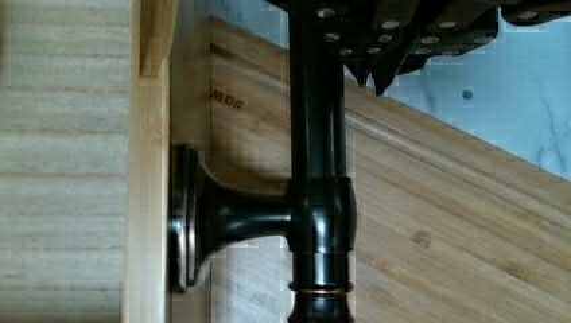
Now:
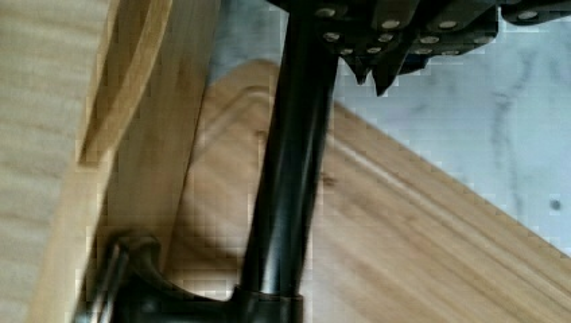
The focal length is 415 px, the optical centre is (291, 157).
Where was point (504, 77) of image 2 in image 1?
out of view
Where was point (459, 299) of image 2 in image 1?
[378, 194]
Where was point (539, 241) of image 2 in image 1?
[449, 129]
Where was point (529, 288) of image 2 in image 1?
[444, 175]
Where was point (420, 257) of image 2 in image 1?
hidden
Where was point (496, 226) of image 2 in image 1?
[405, 122]
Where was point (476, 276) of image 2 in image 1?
[391, 171]
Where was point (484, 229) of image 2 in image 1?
[394, 126]
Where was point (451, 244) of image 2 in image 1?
[364, 144]
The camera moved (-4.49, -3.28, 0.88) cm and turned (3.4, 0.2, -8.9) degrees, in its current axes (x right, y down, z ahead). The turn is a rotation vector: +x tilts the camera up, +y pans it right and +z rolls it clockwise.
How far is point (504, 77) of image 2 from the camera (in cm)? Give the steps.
Match in image 1: out of view, so can't triangulate
Depth by eye ≈ 24.7 cm
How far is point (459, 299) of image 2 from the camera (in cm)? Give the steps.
Match in image 1: (378, 194)
Lens distortion: small
With the camera's turn undone = (378, 194) rotated by (-3.4, -0.2, 8.9) degrees = (368, 232)
Parallax in x = 368 − 459 = -91 px
Pixels from centre = 368 − 291 = 77 px
Depth = (focal length × move right − pixels from centre × move ahead) ÷ parallax = (415 × (-4.49) − 77 × 0.88) ÷ (-91) = (-1863.35 − 67.76) ÷ (-91) = -1931.11 ÷ (-91) = 21.2 cm
